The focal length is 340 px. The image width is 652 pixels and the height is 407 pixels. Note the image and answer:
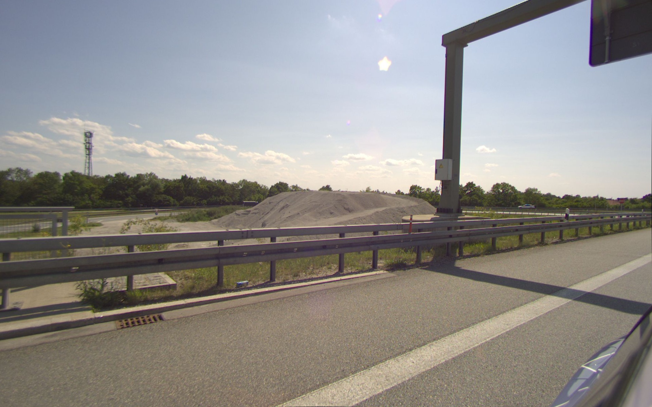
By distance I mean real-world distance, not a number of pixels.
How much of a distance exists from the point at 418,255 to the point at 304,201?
6308 centimetres

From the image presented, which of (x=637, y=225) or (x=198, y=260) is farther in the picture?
(x=198, y=260)

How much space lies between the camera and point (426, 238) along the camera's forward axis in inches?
333

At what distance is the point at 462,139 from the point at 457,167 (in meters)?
1.04

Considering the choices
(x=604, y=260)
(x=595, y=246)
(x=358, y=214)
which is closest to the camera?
(x=604, y=260)

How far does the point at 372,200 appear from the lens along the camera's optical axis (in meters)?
69.1

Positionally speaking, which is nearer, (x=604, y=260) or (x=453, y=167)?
(x=604, y=260)

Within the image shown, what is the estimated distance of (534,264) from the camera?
797cm

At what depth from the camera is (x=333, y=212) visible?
60662 mm

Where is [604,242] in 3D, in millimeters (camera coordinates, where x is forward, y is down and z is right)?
(12646, 1540, 10624)

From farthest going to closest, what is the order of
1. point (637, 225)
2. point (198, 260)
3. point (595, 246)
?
point (198, 260)
point (637, 225)
point (595, 246)

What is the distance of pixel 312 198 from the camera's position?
70.2m

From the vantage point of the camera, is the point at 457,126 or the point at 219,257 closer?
the point at 457,126

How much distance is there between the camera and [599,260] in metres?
8.50

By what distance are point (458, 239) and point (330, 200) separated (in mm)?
55903

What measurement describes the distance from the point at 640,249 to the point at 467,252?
6074mm

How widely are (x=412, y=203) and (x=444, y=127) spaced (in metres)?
62.1

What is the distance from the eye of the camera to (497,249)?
1053 centimetres

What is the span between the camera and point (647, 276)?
684cm

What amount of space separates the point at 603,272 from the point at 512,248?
3823 mm

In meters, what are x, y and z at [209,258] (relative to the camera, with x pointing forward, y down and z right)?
(37.55, 6.29, -12.49)

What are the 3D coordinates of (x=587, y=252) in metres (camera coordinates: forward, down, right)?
(10.02, 1.53, 7.92)

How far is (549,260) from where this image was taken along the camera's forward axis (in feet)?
27.7
